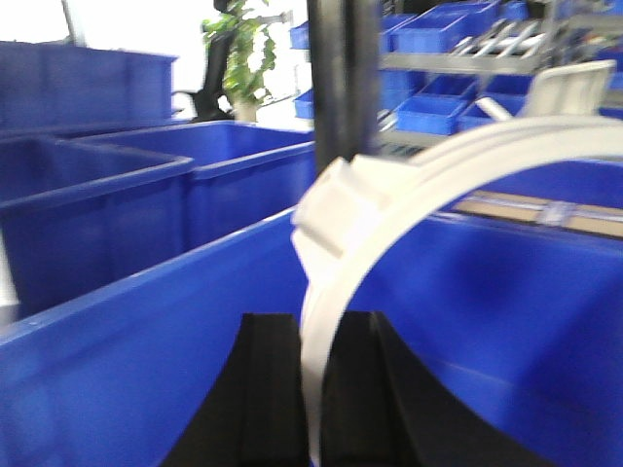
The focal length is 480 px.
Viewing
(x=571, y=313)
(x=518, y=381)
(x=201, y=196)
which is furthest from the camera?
(x=201, y=196)

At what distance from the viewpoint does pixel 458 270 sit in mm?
484

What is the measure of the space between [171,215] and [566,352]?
1.607ft

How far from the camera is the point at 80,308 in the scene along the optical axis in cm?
30.7

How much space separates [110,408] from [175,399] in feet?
0.199

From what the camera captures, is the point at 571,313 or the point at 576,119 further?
the point at 571,313

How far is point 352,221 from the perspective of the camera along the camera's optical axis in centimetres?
10.5

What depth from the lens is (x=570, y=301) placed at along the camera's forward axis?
0.432 metres

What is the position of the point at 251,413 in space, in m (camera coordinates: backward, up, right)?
(-0.080, -0.033, -0.009)

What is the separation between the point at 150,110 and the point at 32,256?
0.713 metres

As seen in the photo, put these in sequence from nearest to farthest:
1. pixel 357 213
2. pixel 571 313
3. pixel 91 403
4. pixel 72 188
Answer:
pixel 357 213
pixel 91 403
pixel 571 313
pixel 72 188

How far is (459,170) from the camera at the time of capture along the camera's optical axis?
0.347ft

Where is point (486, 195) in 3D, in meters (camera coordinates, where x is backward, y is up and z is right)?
(-0.865, 0.039, 0.321)

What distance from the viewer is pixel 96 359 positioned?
31.6 centimetres

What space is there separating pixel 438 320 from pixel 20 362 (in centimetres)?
38.3

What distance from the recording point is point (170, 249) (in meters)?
0.663

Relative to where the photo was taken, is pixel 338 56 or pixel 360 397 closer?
pixel 360 397

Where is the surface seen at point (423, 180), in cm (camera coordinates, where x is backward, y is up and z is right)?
(-10.5, 0.8, 2.5)

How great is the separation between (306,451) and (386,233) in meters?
0.046

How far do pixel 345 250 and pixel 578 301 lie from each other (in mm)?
404

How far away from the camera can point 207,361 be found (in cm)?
40.8

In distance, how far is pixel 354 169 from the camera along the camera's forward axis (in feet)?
0.370

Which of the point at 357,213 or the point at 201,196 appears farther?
the point at 201,196
